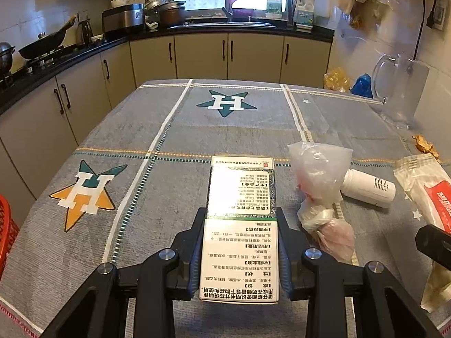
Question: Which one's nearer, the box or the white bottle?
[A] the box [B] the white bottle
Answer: [A] the box

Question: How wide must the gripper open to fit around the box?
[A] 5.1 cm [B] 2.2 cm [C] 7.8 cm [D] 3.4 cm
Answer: [D] 3.4 cm

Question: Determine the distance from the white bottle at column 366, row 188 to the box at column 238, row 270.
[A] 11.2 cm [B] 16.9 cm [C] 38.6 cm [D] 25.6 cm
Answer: [B] 16.9 cm

